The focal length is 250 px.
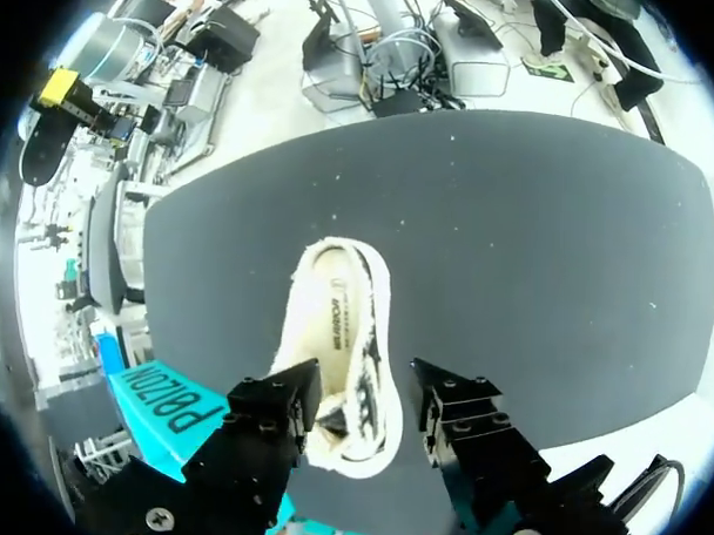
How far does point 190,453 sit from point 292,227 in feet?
1.019

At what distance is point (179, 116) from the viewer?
118.0 centimetres

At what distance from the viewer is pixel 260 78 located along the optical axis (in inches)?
48.28

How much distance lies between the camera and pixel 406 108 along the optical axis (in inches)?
31.96

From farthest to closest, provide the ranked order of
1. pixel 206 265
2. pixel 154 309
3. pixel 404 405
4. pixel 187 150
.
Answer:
1. pixel 187 150
2. pixel 154 309
3. pixel 206 265
4. pixel 404 405

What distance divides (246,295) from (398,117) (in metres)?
0.280

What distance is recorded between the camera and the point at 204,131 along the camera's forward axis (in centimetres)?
130.8

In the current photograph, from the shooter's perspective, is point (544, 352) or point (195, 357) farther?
point (195, 357)

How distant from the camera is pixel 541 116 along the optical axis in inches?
6.67

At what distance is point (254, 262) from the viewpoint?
11.54 inches

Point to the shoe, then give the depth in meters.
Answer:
(339, 326), 0.222 meters

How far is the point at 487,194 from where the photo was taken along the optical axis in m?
0.198

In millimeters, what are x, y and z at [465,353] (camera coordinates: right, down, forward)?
(102, 81, 209)

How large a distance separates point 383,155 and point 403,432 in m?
0.300

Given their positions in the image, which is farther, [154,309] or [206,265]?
[154,309]

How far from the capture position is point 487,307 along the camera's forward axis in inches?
7.92

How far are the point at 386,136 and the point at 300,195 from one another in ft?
0.376

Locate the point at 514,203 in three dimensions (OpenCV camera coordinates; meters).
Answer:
(0.144, -0.060, 0.189)
